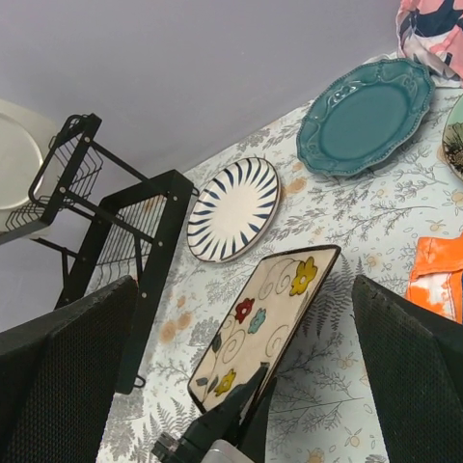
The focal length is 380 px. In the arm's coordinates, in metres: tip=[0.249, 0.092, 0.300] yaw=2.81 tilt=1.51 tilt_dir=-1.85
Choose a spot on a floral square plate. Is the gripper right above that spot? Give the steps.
Floral square plate: pixel (253, 337)
Where the gripper would land: (452, 405)
Offset right in the image ≈ -0.165 m
Offset up in the image ≈ 0.079 m
Image right, in the arm's axes = (cos(yaw), sin(yaw)) = (cos(2.81), sin(2.81)) = (-0.946, 0.326)
Image up, in the arm's axes = (-sin(yaw), cos(yaw)) = (-0.326, -0.946)
Move = offset right × image right + offset up × image up = -0.165 × (-0.946, 0.326) + 0.079 × (-0.326, -0.946) = (0.130, -0.129) m
New position = tip + move = (0.249, 0.092) + (0.130, -0.129) = (0.379, -0.037) m
Length of the move = √(0.130² + (-0.129)²) = 0.183 m
Lined up (within 0.02 m)? 0.183 ≥ 0.02, so no
